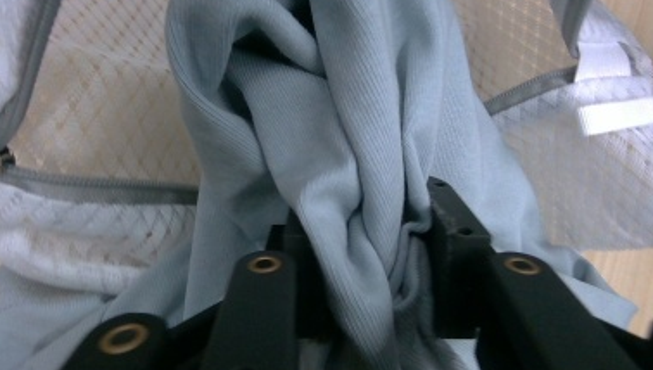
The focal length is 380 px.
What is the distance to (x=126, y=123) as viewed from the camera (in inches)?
5.98

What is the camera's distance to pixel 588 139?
0.135 meters

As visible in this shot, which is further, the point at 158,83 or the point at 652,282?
the point at 652,282

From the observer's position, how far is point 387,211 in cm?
8.1

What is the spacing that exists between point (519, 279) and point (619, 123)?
4.32 inches

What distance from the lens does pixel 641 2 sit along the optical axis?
0.821 ft

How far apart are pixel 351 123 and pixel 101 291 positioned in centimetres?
9.3

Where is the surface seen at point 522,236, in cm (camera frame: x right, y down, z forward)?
(6.4, 1.7, 12.0)

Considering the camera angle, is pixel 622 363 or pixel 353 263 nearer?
pixel 622 363

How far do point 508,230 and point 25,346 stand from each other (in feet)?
0.459

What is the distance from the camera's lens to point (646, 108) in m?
0.140

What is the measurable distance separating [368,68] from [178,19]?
0.132 feet

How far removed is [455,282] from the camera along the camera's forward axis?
0.246 ft

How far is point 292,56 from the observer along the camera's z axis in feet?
0.272

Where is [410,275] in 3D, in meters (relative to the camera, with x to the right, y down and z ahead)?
(0.019, 0.021, 0.085)

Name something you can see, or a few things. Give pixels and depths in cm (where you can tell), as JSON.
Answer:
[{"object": "mesh", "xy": [82, 104]}, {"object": "garment", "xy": [351, 78], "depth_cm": 7.8}]

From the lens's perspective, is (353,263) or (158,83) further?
(158,83)

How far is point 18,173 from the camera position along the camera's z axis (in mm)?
123
